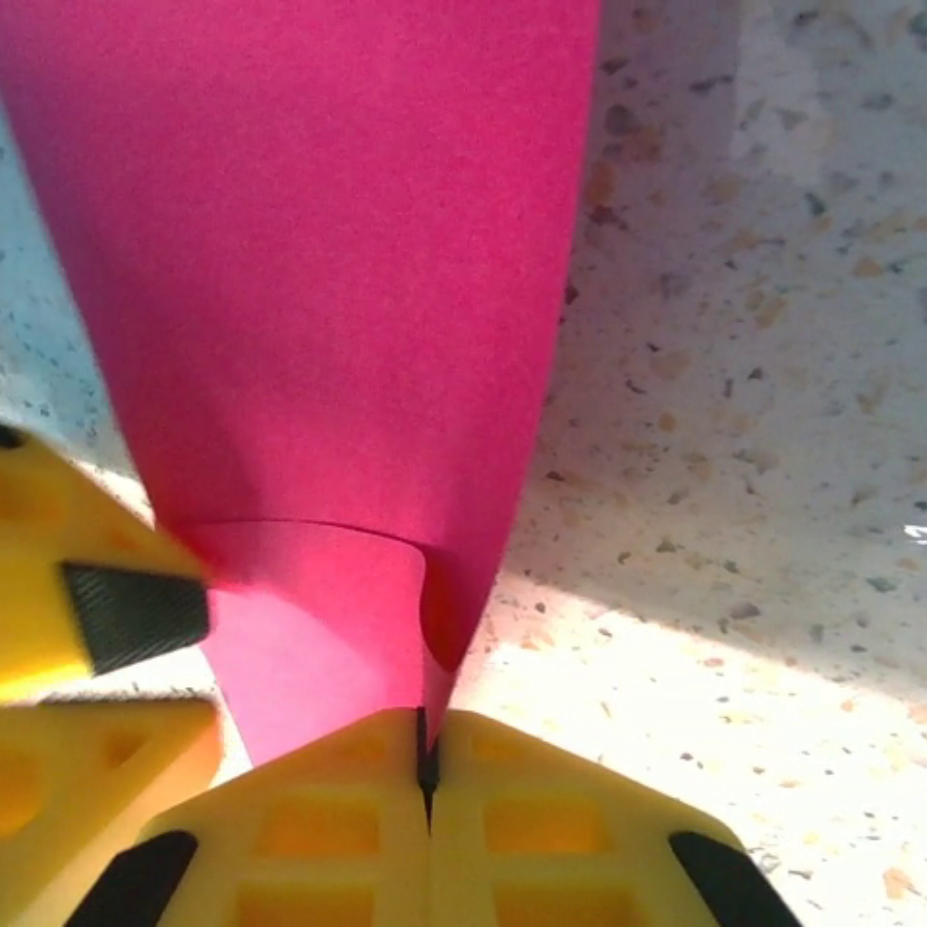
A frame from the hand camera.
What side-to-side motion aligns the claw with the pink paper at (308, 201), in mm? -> 15 millimeters left
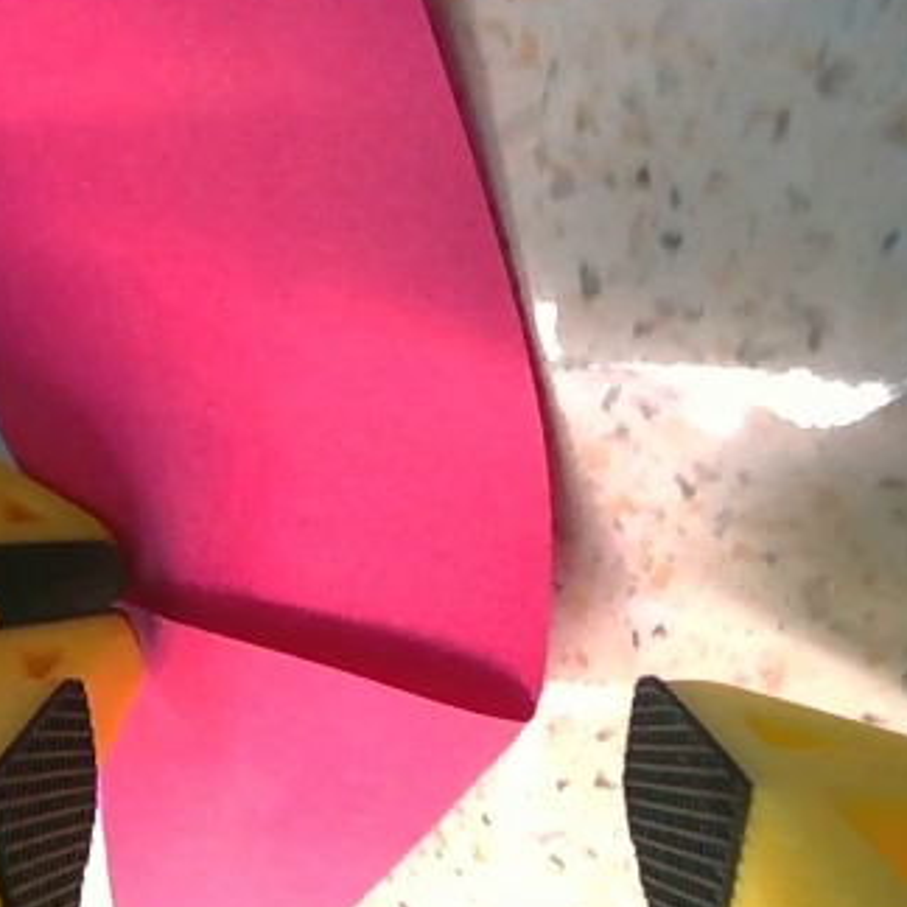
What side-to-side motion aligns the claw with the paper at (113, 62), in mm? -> 27 millimeters left
